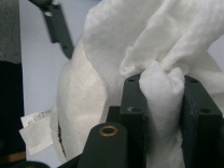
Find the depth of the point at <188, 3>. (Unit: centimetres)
8.3 cm.
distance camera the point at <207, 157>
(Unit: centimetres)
7.4 cm.
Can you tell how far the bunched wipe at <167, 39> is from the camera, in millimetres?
92 mm.
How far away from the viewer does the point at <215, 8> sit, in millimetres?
79 mm.
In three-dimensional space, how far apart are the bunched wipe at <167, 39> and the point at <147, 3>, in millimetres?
16 mm.
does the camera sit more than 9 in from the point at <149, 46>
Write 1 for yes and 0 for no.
0
